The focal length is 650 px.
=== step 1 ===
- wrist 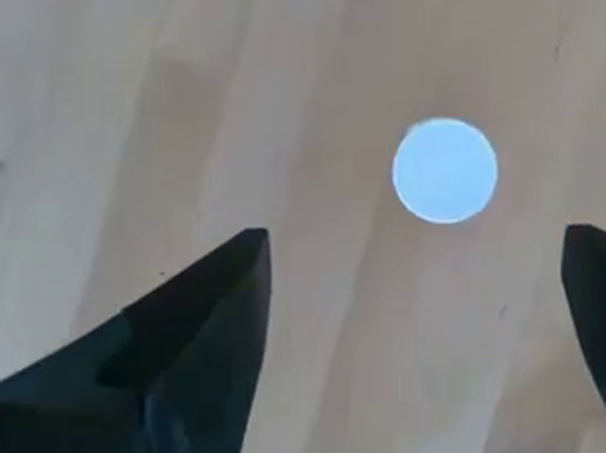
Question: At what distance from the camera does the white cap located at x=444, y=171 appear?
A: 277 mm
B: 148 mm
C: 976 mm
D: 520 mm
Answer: A: 277 mm

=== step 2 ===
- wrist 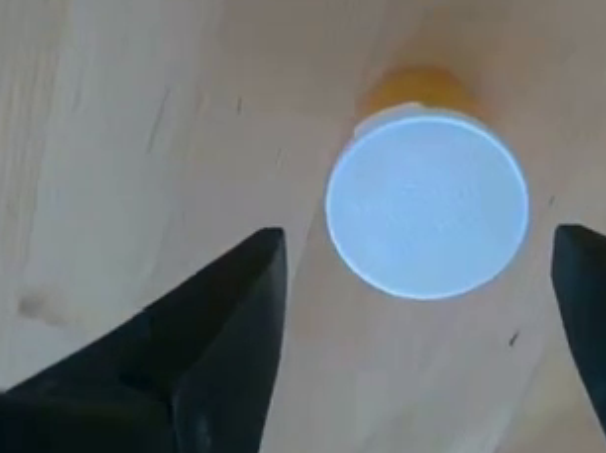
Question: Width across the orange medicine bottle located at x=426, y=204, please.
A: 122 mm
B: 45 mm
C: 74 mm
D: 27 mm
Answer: B: 45 mm

